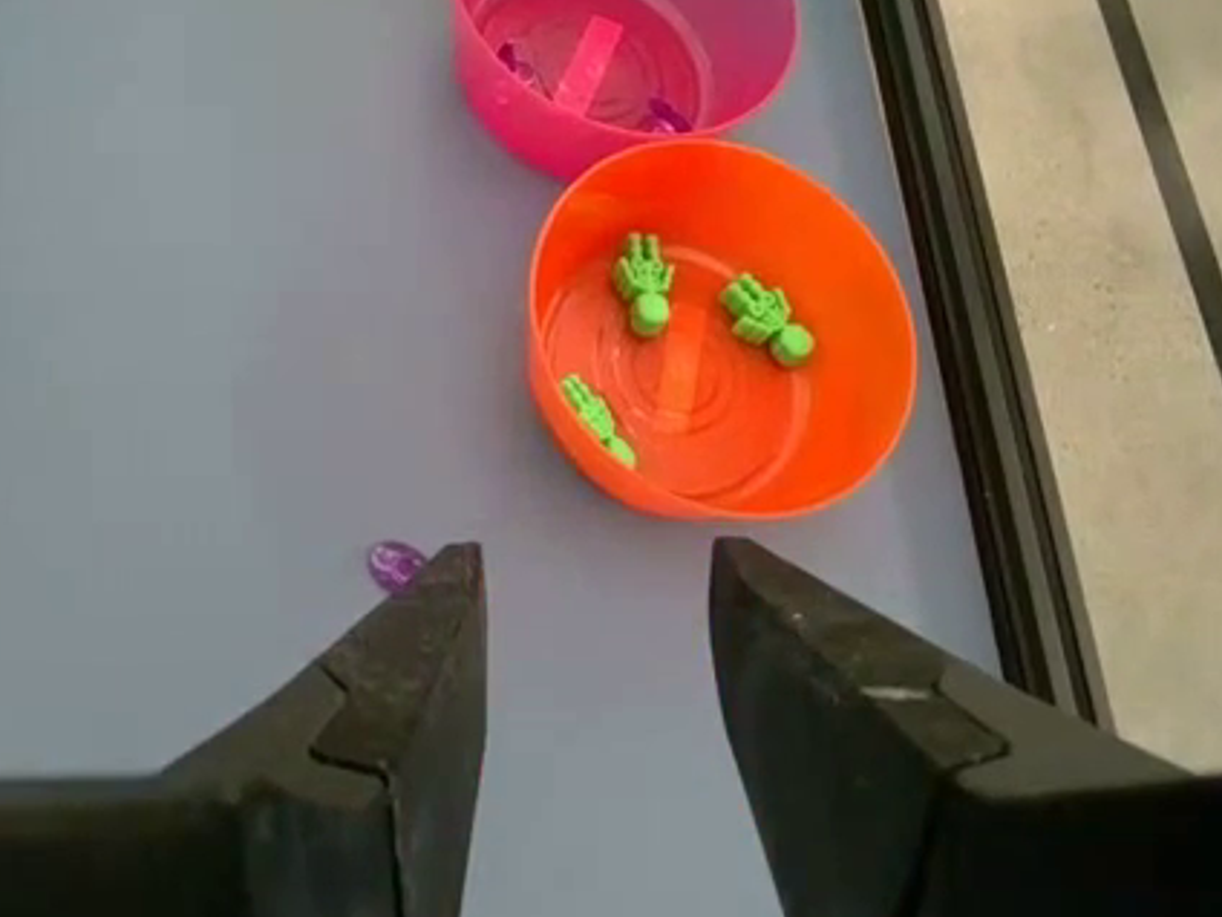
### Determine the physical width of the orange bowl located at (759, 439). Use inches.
4.5

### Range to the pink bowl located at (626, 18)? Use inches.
13.7

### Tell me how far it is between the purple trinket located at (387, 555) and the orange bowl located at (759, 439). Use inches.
4.9

